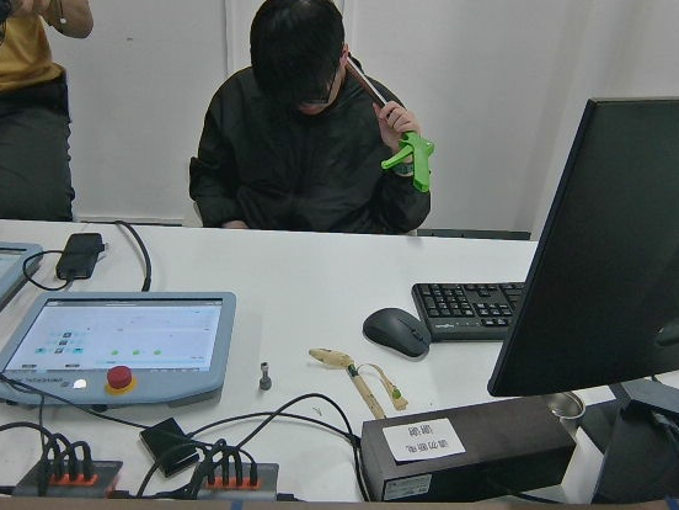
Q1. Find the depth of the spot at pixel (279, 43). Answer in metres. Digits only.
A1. 1.176

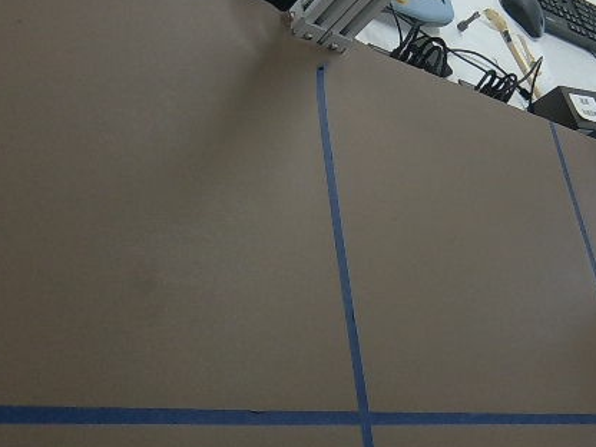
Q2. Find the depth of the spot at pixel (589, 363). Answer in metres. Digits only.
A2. 0.719

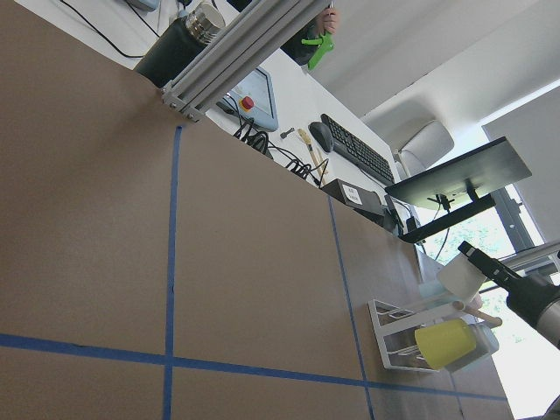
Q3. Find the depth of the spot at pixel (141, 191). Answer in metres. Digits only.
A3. 0.511

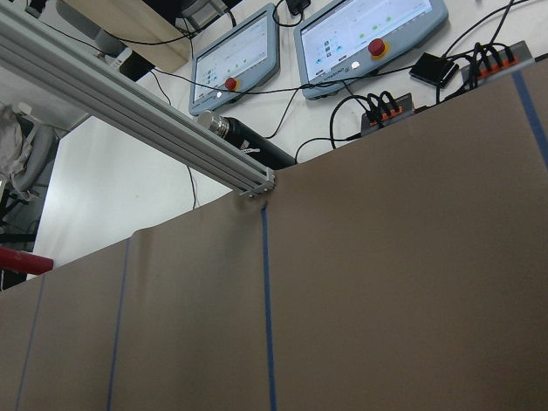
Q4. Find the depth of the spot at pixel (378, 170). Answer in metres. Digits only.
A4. 0.567

